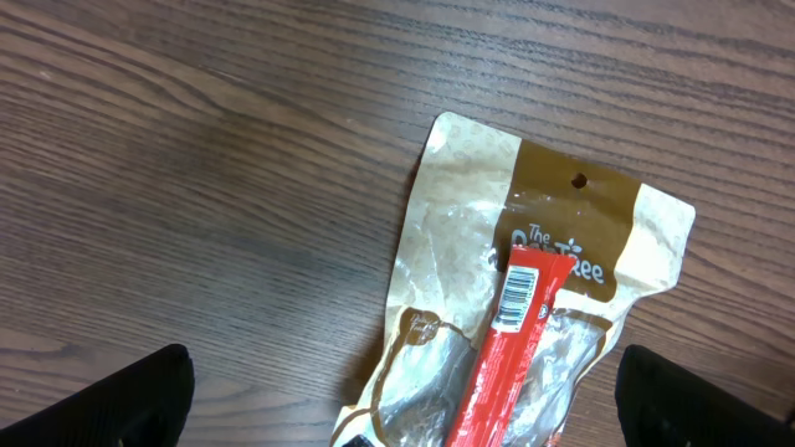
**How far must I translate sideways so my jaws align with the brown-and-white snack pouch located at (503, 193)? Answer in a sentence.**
The lateral shift required before the jaws line up with the brown-and-white snack pouch located at (503, 193) is 5.2 cm right.

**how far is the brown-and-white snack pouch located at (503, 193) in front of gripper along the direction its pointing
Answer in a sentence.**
In the pointing direction, the distance still to close between the jaws and the brown-and-white snack pouch located at (503, 193) is 11.5 cm.

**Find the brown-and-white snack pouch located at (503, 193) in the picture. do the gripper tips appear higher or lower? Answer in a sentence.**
In the picture, the gripper tips appear lower than the brown-and-white snack pouch located at (503, 193).

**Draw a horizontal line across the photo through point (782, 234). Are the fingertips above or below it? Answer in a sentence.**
The fingertips appear below point (782, 234) in the photo.

